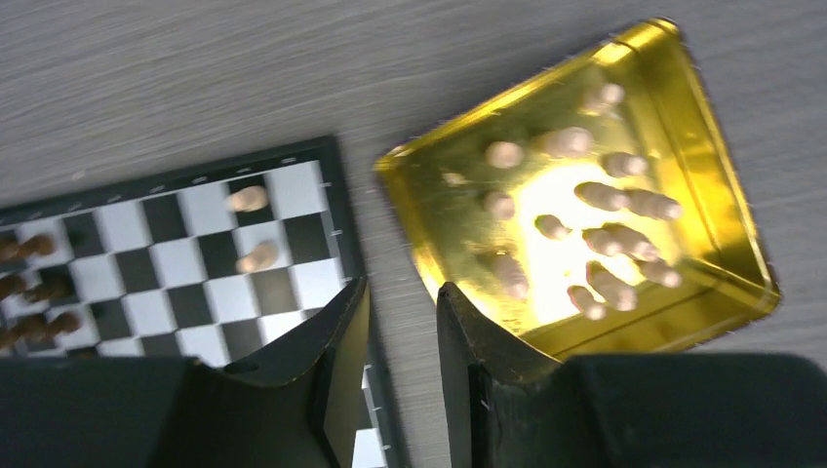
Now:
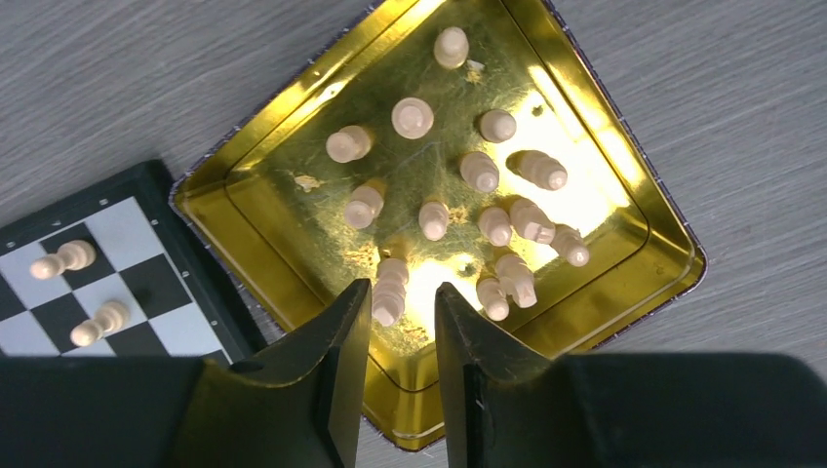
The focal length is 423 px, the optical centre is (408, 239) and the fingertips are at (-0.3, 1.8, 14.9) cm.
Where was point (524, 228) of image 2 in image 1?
[632, 246]
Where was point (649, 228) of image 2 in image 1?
[725, 270]
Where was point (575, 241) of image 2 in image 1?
[667, 267]
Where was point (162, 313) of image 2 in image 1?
[302, 262]
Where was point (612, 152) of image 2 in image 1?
[706, 204]
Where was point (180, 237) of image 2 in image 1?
[343, 201]
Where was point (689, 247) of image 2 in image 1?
[766, 284]
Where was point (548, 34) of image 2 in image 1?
[683, 103]
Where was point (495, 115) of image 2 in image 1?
[625, 155]
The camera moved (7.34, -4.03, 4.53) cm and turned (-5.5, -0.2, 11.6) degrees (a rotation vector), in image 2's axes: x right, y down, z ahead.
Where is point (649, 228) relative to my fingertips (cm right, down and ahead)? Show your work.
Same point in image 1: (725, 270)
Lens distortion: small
Corrected for the turn = (725, 270) rotated by (5.5, 0.2, -11.6) degrees = (724, 165)
Disparity in x = 724 - 649 = 75 px
Pixels from centre = 724 - 408 = 316 px
Depth = (focal length · move right - pixels from centre · move ahead) / disparity = (423 · 7.34 - 316 · 4.53) / 75 = (3104.82 - 1431.48) / 75 = 1673.34 / 75 = 22.3 cm
Right of the camera ≈ 12.9 cm
Down from the camera ≈ -0.6 cm
From the fingertips = (right, down, depth) - fingertips = (12.9, -0.6, 22.3) - (-0.3, 1.8, 14.9) = (13.2, -2.4, 7.4) cm
Between the fingers? no
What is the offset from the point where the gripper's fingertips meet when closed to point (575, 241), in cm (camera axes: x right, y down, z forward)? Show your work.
Same point in image 1: (667, 267)
Lens distortion: small
Corrected for the turn = (667, 267) rotated by (5.5, 0.2, -11.6) degrees = (666, 174)
Disparity in x = 666 - 575 = 91 px
Pixels from centre = 666 - 408 = 258 px
Depth = (focal length · move right - pixels from centre · move ahead) / disparity = (423 · 7.34 - 258 · 4.53) / 91 = (3104.82 - 1168.74) / 91 = 1936.08 / 91 = 21.3 cm
Right of the camera = (x - centre x) · depth / focal length = (575 - 408) · 21.3 / 423 = 8.4 cm
Down from the camera = (y - centre y) · depth / focal length = (241 - 239) · 21.3 / 423 = 0.1 cm
From the fingertips = (right, down, depth) - fingertips = (8.4, 0.1, 21.3) - (-0.3, 1.8, 14.9) = (8.7, -1.7, 6.4) cm
Between the fingers? no
